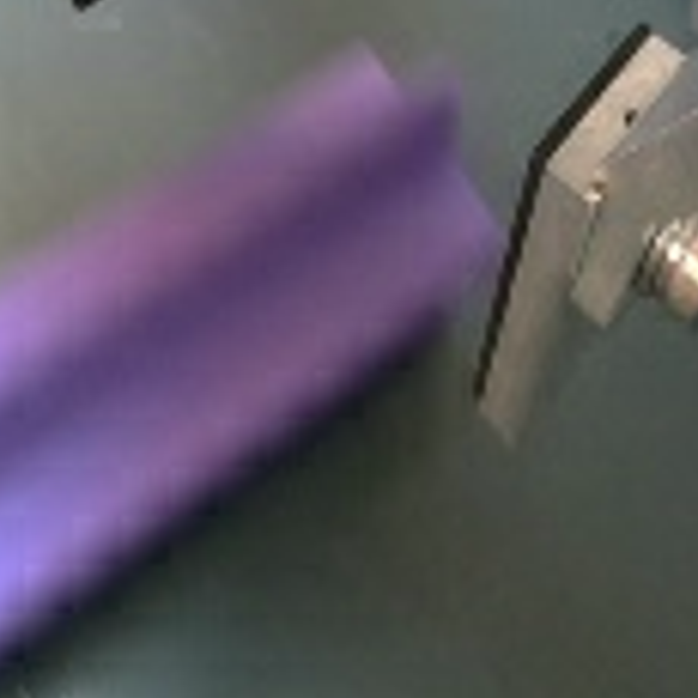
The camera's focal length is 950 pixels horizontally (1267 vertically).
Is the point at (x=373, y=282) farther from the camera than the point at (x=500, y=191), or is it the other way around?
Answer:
point at (x=500, y=191)
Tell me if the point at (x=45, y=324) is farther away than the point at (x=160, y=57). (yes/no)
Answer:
no
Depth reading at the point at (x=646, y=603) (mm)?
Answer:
186
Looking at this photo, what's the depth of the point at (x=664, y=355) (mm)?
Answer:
209
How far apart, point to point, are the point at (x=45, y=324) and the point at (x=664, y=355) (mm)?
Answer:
129
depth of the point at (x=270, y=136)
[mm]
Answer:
182
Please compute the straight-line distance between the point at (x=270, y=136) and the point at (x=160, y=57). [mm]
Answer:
55
